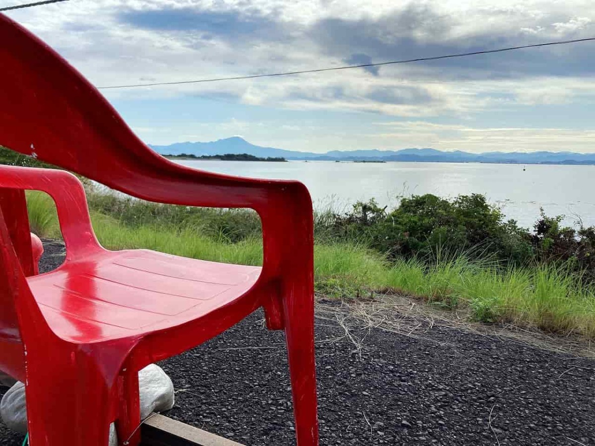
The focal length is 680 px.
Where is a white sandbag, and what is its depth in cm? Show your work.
Position in the image: (154, 390)
Opposite edges: (153, 363), (155, 411)
Size in the image = √((155 − 153)² + (411 − 363)²) = 48 px
Actual size ≈ 11.0 cm
Depth = focal length × actual size ÷ size in the image = 680 × 11.0 ÷ 48 = 155.8 cm
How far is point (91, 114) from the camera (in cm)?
110.5
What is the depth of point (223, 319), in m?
1.29
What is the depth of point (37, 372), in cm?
113.3
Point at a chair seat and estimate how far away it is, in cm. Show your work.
Position in the image: (134, 292)
Opposite edges: (38, 303), (256, 280)
Size in the image = √((256 − 38)² + (303 − 280)²) = 219 px
Actual size ≈ 43.4 cm
Depth = focal length × actual size ÷ size in the image = 680 × 43.4 ÷ 219 = 134.8 cm
